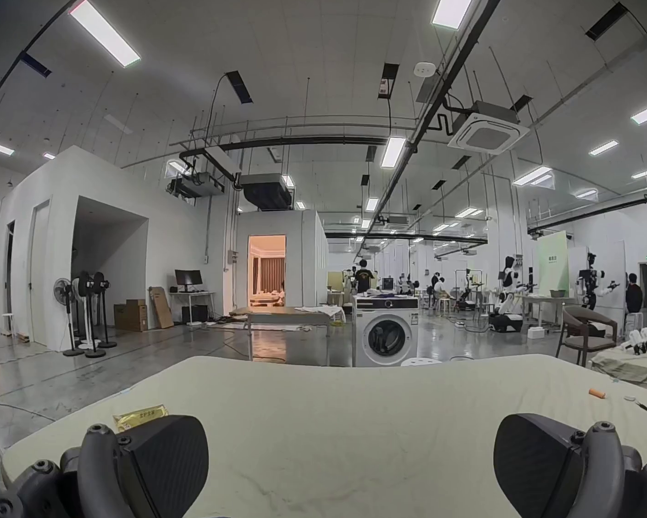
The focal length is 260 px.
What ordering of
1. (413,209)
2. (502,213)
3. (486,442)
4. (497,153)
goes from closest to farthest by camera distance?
1. (486,442)
2. (497,153)
3. (502,213)
4. (413,209)

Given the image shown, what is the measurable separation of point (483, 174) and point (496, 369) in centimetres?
804.6

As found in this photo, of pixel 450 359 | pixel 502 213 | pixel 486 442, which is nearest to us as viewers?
pixel 486 442

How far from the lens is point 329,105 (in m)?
5.802

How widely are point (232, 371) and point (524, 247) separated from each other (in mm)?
8162

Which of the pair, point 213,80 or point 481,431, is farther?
point 213,80

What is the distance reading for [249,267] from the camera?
24.309 feet

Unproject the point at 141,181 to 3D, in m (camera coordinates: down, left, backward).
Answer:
(-1.692, 3.809, -4.493)

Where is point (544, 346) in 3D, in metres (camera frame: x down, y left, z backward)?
(1.282, -3.419, -2.878)

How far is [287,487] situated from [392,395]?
55.3cm

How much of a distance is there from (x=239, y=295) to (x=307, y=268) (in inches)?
83.53

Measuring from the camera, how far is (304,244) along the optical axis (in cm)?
739.4

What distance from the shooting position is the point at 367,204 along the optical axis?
8219 mm

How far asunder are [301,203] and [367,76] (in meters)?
5.550

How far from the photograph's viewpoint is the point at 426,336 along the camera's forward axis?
14.429ft

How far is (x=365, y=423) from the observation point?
62.5cm

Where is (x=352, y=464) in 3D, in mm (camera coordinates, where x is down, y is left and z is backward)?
(445, -53, -444)

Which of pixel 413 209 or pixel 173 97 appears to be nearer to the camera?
pixel 173 97

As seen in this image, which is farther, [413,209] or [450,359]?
[413,209]

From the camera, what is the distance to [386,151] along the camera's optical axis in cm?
452.5

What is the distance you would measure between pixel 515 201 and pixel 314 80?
6493 mm

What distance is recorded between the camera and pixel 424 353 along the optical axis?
3.251 metres

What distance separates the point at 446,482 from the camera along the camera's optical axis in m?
0.342
